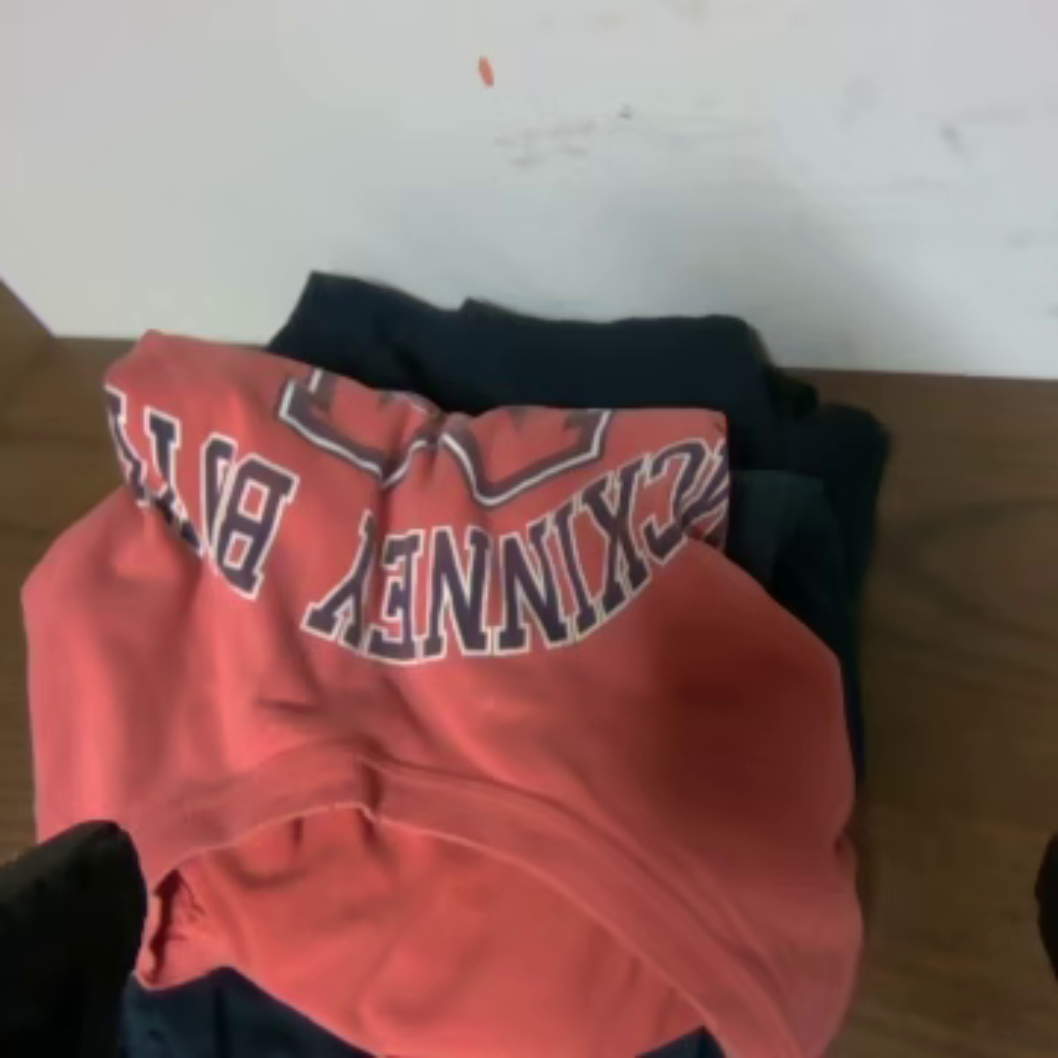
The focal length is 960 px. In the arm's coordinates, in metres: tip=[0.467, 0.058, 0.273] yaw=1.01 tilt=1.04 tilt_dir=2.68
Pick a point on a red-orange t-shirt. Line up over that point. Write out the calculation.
Red-orange t-shirt: at (433, 703)
Where the gripper would land: below the image
Gap right in the image: about -0.080 m
Gap up in the image: about 0.095 m
Image right, in the arm's axes = (cos(yaw), sin(yaw)) = (cos(1.01), sin(1.01)) = (0.532, 0.847)
Image up, in the arm's axes = (-sin(yaw), cos(yaw)) = (-0.847, 0.532)
Move = gap right * image right + gap up * image up = -0.080 * (0.532, 0.847) + 0.095 * (-0.847, 0.532) = (-0.123, -0.017) m
Target = tip + move = (0.467, 0.058) + (-0.123, -0.017) = (0.344, 0.041) m
Distance to move = sqrt((-0.123)^2 + (-0.017)^2) = 0.124 m
Lined up already (within 0.02 m)? 0.124 >= 0.02, so no
